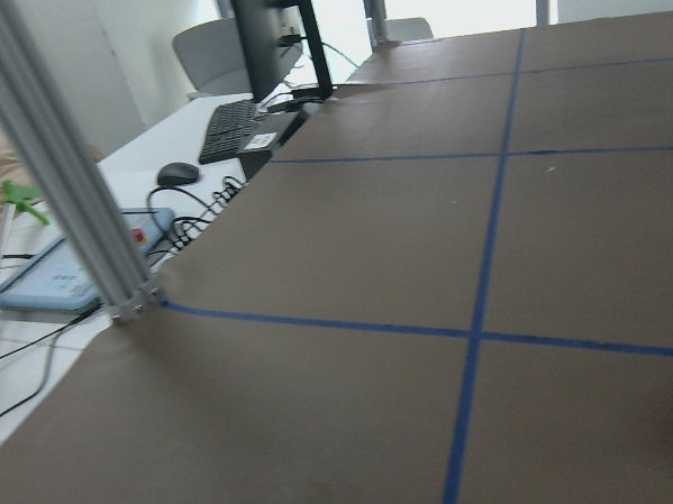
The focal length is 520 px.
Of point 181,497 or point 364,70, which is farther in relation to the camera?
point 364,70

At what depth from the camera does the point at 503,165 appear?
71.7 centimetres

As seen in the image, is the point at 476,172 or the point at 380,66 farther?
the point at 380,66

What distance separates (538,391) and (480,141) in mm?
452

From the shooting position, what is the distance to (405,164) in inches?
30.60

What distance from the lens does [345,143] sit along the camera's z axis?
0.899 m

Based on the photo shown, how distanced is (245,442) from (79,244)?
27.0cm

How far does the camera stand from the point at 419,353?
46.9cm

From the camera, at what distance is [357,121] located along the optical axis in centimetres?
94.9

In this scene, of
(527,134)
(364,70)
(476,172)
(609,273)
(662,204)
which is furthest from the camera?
(364,70)

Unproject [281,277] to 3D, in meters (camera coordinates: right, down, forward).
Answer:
(-0.064, 0.030, 0.608)

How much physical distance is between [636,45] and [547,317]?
73.5cm

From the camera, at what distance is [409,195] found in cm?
70.4

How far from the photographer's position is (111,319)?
56.6 centimetres

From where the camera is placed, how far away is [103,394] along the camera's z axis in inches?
20.24

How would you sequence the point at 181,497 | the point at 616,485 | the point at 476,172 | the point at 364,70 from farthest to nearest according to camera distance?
the point at 364,70 → the point at 476,172 → the point at 181,497 → the point at 616,485

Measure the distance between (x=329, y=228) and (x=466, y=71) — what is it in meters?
0.521

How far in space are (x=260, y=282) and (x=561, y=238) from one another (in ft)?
1.106

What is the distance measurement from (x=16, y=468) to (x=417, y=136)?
0.679m

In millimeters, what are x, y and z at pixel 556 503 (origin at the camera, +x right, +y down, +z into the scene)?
(143, 164, 339)

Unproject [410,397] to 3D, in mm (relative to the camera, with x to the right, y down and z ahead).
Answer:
(61, 120, 430)

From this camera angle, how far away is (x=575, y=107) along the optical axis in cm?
81.3
